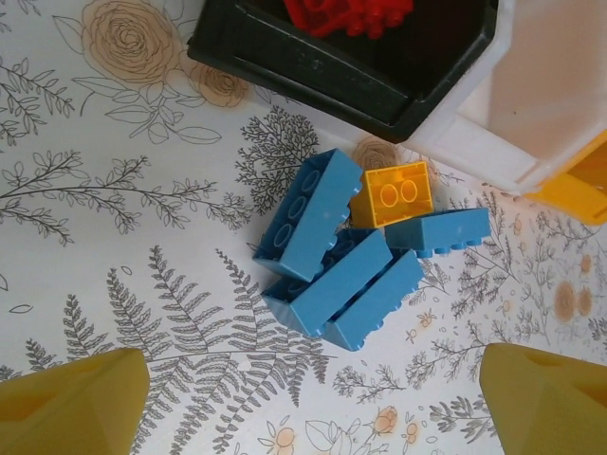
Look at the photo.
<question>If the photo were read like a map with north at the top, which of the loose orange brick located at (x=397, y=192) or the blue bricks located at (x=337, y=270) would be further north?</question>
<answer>the loose orange brick</answer>
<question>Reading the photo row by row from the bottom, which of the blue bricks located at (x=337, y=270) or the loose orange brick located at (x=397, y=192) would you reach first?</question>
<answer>the blue bricks</answer>
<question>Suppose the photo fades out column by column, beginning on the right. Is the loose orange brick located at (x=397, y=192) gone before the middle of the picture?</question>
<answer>yes</answer>
